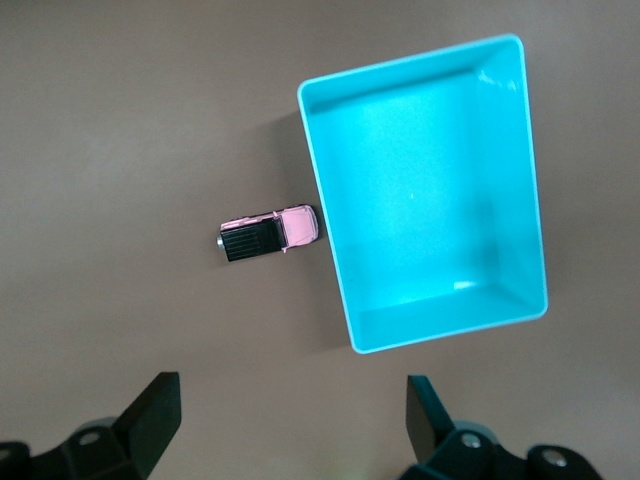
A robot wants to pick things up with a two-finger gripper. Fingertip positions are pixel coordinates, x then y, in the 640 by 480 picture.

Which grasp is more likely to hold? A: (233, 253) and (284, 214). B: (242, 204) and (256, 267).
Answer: B

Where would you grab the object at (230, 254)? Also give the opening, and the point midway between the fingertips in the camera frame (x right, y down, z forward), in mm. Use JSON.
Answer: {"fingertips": [[264, 205], [277, 256]], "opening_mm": 71, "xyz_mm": [-68, -14, 519]}

